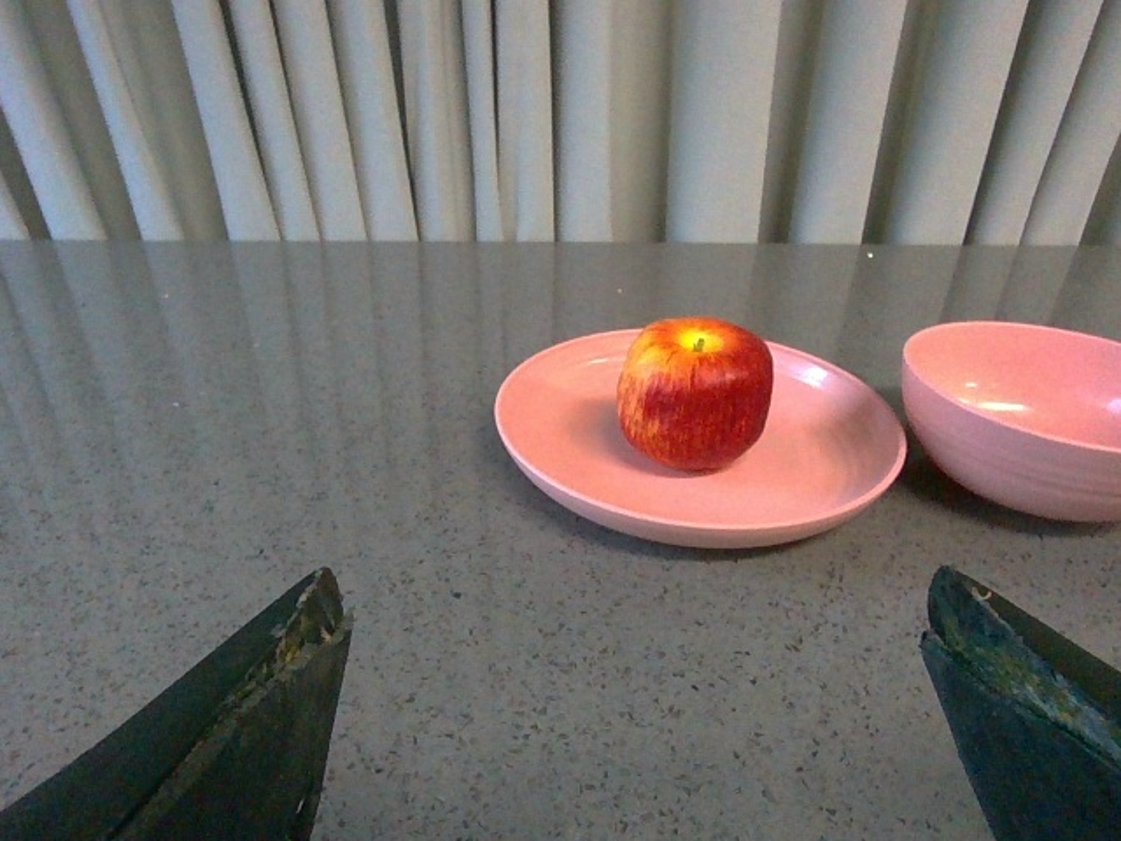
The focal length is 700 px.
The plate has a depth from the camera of 0.355 m.
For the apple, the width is 0.066 m.
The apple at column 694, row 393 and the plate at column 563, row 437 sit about 0.085 m from each other.
